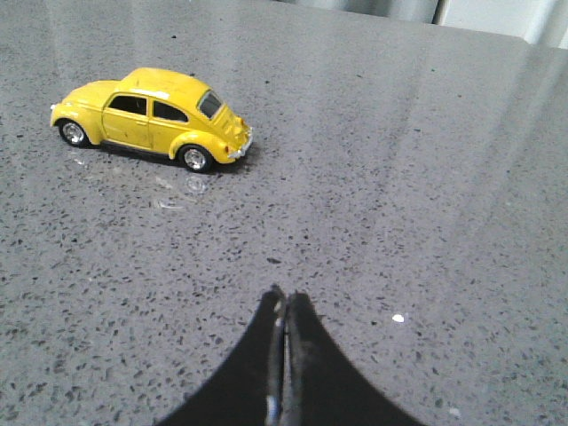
Is the beetle small enough across to fit a 3.3 centimeters opening? No.
Tell me how long the beetle is, end to end. Answer in cm. Roughly 10.4 centimeters.
Give me the range from the camera to the beetle. Answer in cm. Roughly 23.0 centimeters.
